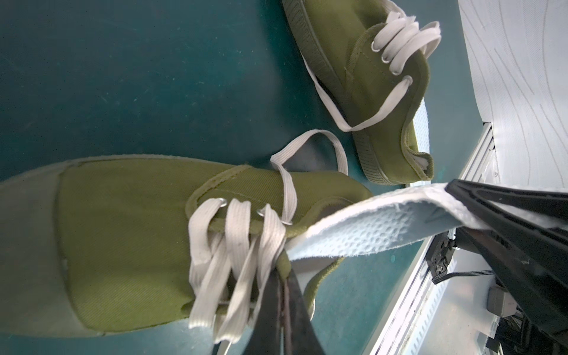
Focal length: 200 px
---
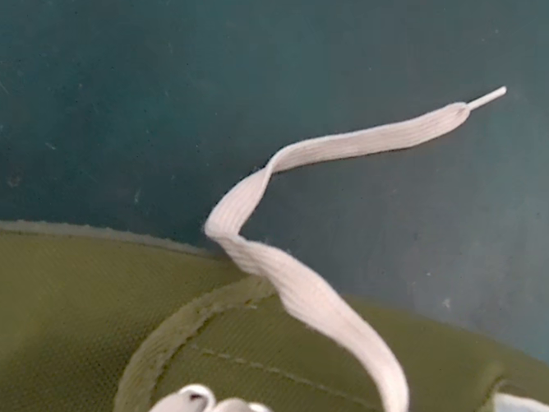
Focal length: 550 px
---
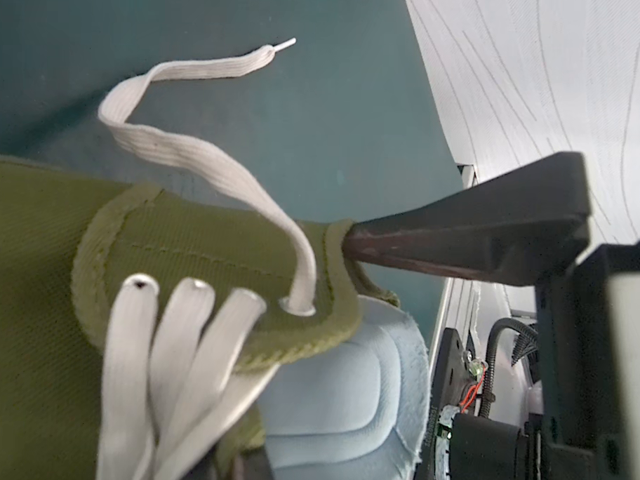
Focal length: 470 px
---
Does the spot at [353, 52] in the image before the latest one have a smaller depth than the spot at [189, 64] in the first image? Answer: no
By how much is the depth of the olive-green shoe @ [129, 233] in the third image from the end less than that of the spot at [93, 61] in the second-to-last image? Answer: 7.1 cm
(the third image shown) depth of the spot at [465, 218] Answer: roughly 15.0 cm
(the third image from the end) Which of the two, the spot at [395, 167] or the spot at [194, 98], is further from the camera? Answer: the spot at [395, 167]
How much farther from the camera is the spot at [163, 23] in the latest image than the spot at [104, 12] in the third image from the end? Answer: 5.0 cm
